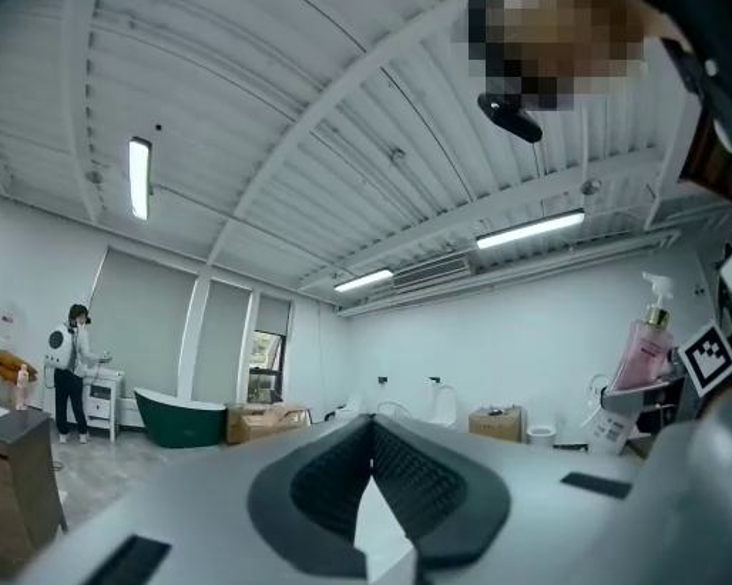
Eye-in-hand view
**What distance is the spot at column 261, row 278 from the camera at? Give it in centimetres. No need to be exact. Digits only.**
361

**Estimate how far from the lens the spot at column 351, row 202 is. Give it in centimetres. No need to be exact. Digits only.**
226

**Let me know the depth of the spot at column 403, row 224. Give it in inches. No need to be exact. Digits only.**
101

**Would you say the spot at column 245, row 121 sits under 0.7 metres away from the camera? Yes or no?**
no

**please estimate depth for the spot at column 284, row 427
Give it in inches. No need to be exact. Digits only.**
89

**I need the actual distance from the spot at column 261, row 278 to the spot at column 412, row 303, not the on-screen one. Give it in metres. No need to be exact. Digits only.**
2.86

